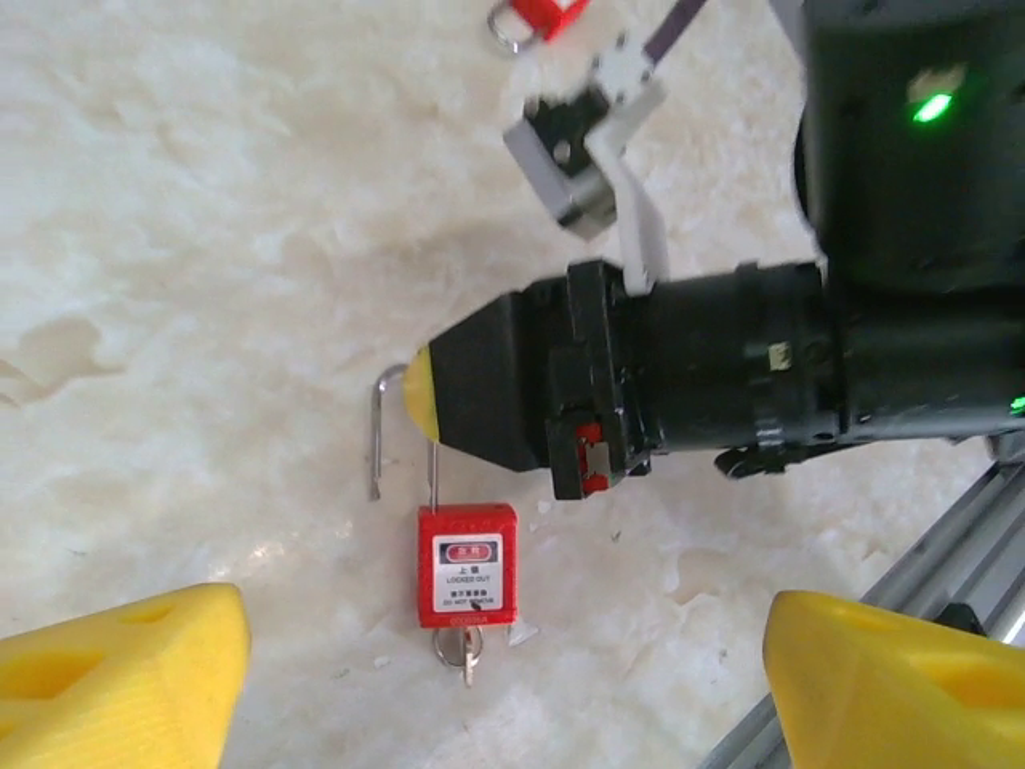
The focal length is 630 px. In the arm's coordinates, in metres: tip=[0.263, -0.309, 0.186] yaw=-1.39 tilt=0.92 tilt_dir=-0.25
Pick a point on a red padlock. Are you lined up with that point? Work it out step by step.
Red padlock: pixel (465, 566)
Spot straight below the gripper: (283, 616)
Error right in the picture ≈ 0.065 m
Error up in the picture ≈ 0.020 m
Picture right, in the arm's axes = (cos(yaw), sin(yaw)) = (cos(-1.39), sin(-1.39)) = (0.180, -0.984)
Picture up, in the arm's axes = (-sin(yaw), cos(yaw)) = (0.984, 0.180)
Move = error right × picture right + error up × picture up = 0.065 × (0.180, -0.984) + 0.020 × (0.984, 0.180) = (0.031, -0.060) m
New position = tip + move = (0.263, -0.309) + (0.031, -0.060) = (0.294, -0.369) m
Distance to move = √(0.031² + (-0.060)²) = 0.068 m
Lined up (within 0.02 m)? 0.068 ≥ 0.02, so no
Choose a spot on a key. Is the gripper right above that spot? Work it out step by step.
Key: pixel (468, 656)
Spot straight below the gripper: (283, 616)
Error right in the picture ≈ 0.077 m
Error up in the picture ≈ -0.015 m
Picture right, in the arm's axes = (cos(yaw), sin(yaw)) = (cos(-1.39), sin(-1.39)) = (0.180, -0.984)
Picture up, in the arm's axes = (-sin(yaw), cos(yaw)) = (0.984, 0.180)
Move = error right × picture right + error up × picture up = 0.077 × (0.180, -0.984) + (-0.015) × (0.984, 0.180) = (-0.001, -0.078) m
New position = tip + move = (0.263, -0.309) + (-0.001, -0.078) = (0.262, -0.387) m
Distance to move = √((-0.001)² + (-0.078)²) = 0.078 m
Lined up (within 0.02 m)? 0.078 ≥ 0.02, so no
